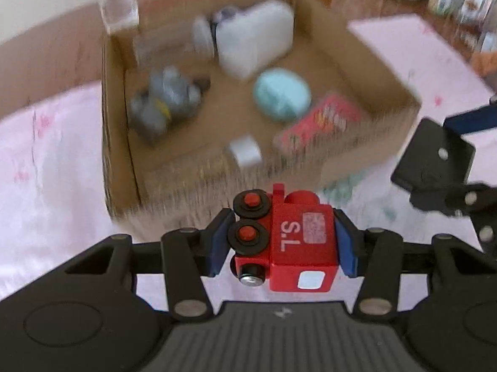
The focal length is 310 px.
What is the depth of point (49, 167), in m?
0.272
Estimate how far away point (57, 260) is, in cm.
21.4
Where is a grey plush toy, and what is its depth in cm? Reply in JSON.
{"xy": [173, 99], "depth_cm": 26.4}
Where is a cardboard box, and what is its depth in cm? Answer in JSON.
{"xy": [327, 55], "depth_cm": 36.7}
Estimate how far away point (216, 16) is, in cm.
34.0
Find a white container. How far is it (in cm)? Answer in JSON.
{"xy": [257, 36], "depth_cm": 31.1}
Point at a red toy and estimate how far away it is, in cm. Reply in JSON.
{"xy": [283, 241], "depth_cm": 12.8}
